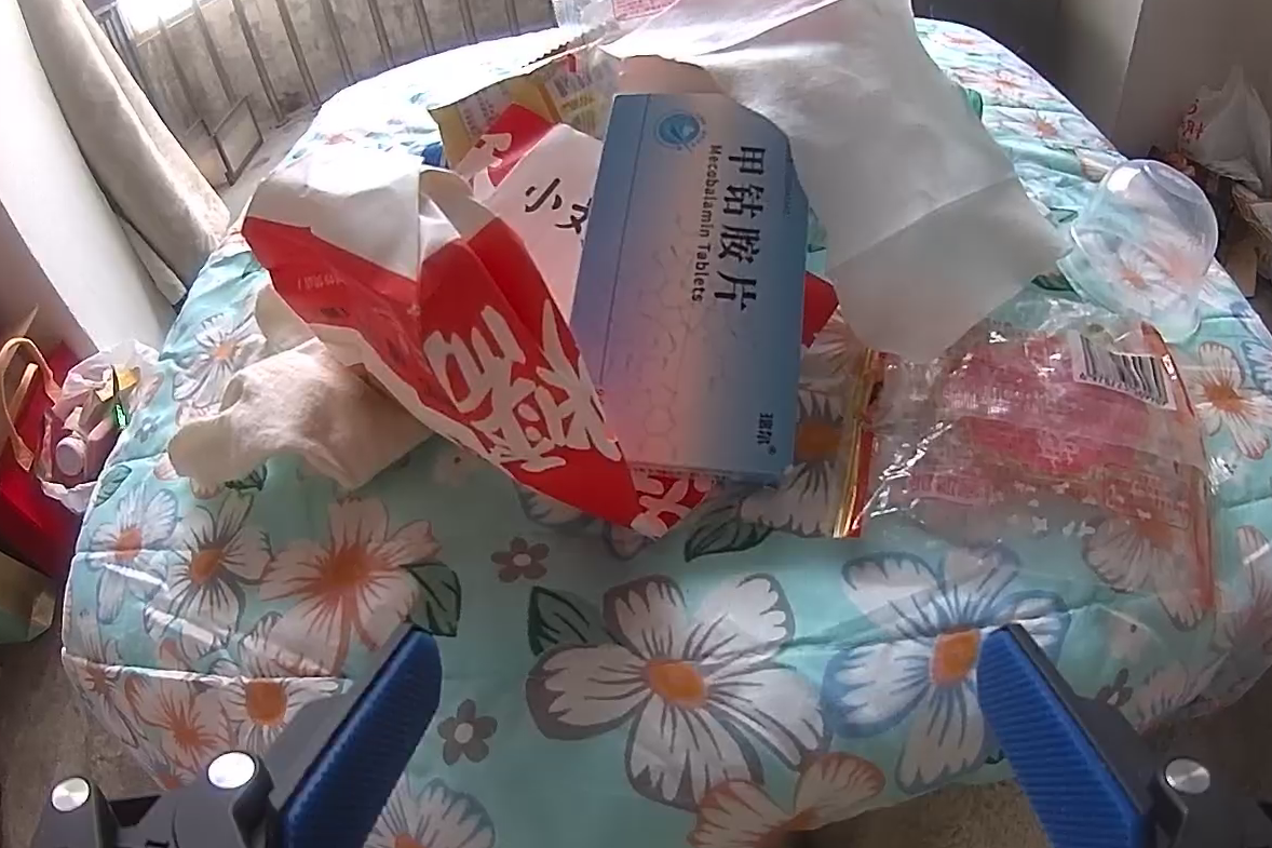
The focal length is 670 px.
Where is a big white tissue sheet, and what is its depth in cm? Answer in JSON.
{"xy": [873, 136], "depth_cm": 21.4}
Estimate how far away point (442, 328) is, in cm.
13.7
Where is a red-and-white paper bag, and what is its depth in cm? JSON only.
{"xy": [484, 364], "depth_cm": 14.8}
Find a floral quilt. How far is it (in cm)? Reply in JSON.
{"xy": [701, 698], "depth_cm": 16.4}
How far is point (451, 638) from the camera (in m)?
0.179
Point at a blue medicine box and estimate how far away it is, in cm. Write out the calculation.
Pixel: (689, 288)
Endpoints: (579, 271), (803, 289)
Apparent size = sqrt((803 - 579)^2 + (289 - 271)^2) = 225 px
True size ≈ 6.9 cm
Depth = focal length * true size / apparent size = 670 * 6.9 / 225 = 20.5 cm
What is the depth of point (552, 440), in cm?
16.2
